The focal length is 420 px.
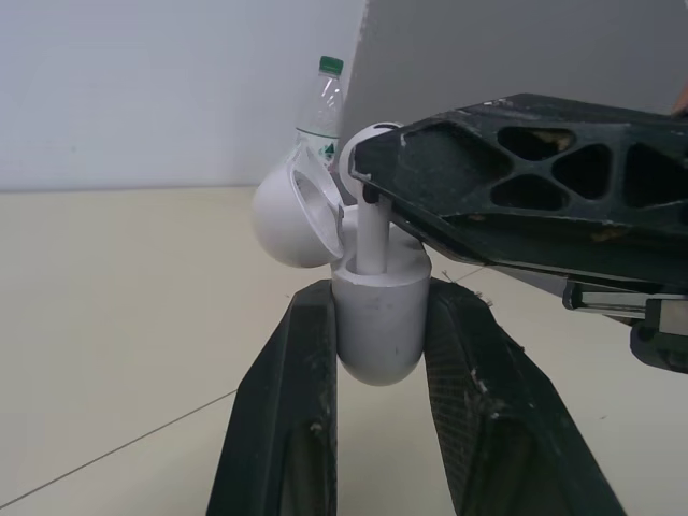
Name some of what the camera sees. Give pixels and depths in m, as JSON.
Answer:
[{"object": "white earbud case", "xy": [374, 328], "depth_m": 0.081}, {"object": "earbud stem", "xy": [372, 231], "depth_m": 0.079}, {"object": "case lid", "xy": [290, 209], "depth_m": 0.075}]

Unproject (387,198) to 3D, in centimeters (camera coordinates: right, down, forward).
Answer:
(0.7, -1.0, 6.9)

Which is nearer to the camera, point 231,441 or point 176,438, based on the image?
point 231,441

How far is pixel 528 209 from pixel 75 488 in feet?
0.722

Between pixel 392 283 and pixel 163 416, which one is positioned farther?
pixel 163 416

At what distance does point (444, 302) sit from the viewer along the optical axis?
0.079 metres

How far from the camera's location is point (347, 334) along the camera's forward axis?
3.33 inches

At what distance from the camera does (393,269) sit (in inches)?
3.20

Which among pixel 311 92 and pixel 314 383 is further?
pixel 311 92

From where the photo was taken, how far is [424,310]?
0.084 metres

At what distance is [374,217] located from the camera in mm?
77

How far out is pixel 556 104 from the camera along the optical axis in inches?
2.60

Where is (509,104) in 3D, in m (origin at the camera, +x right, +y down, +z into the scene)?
(0.026, -0.024, 0.067)

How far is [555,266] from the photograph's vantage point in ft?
0.209

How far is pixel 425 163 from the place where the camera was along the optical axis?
0.067 metres
